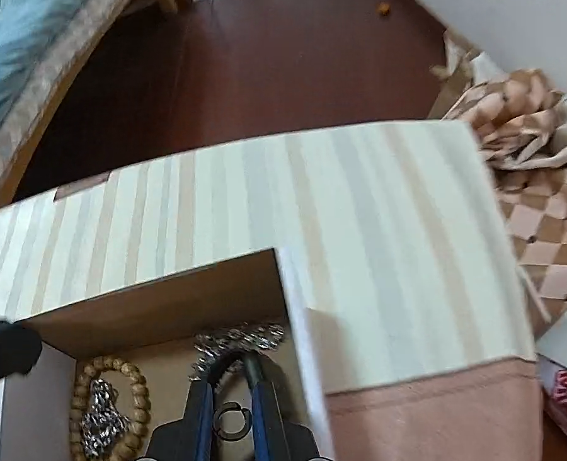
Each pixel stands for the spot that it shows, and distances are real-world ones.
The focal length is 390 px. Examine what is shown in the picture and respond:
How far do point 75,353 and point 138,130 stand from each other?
113.5cm

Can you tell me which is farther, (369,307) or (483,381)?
(369,307)

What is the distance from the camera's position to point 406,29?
1322 mm

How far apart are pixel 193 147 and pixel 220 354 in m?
0.960

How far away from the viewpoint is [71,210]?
13.97 inches

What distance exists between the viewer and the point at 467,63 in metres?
0.726

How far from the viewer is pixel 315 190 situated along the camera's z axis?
0.982 feet

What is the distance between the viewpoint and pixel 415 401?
19.5 centimetres

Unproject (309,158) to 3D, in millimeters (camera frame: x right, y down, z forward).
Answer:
(22, -60, 321)

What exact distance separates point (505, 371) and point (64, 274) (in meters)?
0.351

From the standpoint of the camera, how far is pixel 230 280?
202 mm

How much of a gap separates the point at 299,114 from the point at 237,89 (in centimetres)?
28.3

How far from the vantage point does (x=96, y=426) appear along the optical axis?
0.212 meters

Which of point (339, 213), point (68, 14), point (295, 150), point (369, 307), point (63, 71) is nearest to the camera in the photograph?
point (369, 307)

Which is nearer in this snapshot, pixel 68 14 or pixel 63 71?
pixel 63 71

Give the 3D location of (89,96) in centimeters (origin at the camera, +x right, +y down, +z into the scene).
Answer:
(-83.6, -63.7, 151.5)

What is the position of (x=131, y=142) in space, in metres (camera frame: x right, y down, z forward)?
(-0.487, -0.304, 1.194)

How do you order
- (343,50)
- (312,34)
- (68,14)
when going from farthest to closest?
(312,34) → (343,50) → (68,14)

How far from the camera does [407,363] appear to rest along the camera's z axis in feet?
0.688

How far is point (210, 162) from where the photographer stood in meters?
0.344

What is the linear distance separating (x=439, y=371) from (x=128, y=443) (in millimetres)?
194

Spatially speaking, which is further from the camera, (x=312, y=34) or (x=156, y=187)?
(x=312, y=34)

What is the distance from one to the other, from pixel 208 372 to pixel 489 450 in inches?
6.69
